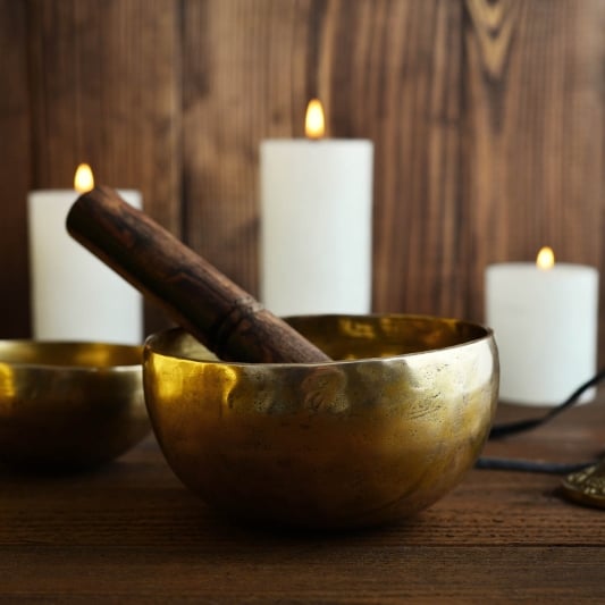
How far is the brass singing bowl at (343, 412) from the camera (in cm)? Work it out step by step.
Endpoints: (144, 401), (497, 401)
Actual size ≈ 13.3 cm
Apparent size = 497 − 144 = 353 px
Focal length ≈ 1740 px
Distance from the camera = focal length × actual size / apparent size = 1740 × 13.3 / 353 = 65.6 cm
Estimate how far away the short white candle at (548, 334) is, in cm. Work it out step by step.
Endpoints: (533, 263), (533, 406)
Actual size ≈ 7.8 cm
Apparent size = 406 − 263 = 143 px
Distance from the camera = focal length × actual size / apparent size = 1740 × 7.8 / 143 = 94.9 cm
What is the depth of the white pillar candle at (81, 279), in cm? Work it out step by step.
Endpoints: (73, 190), (73, 340)
Actual size ≈ 8.4 cm
Apparent size = 340 − 190 = 150 px
Distance from the camera = focal length × actual size / apparent size = 1740 × 8.4 / 150 = 97.4 cm
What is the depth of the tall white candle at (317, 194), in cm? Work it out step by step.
Endpoints: (316, 98), (316, 313)
Actual size ≈ 11.7 cm
Apparent size = 313 − 98 = 215 px
Distance from the camera = focal length × actual size / apparent size = 1740 × 11.7 / 215 = 94.7 cm
